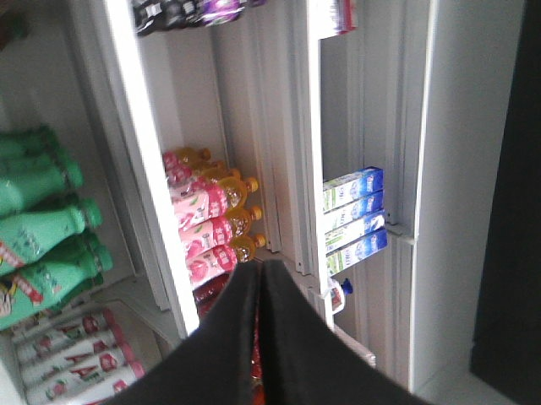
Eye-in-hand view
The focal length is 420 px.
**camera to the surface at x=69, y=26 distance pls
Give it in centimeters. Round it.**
I'd say 78 cm.

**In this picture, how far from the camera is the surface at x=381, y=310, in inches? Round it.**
Depth: 46 in.

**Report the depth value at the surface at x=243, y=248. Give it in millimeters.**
Approximately 959 mm.

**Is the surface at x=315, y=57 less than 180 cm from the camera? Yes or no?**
yes

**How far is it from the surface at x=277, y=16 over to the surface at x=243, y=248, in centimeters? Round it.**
Just about 50 cm.

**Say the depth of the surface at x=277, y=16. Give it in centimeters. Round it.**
Estimated at 73 cm.

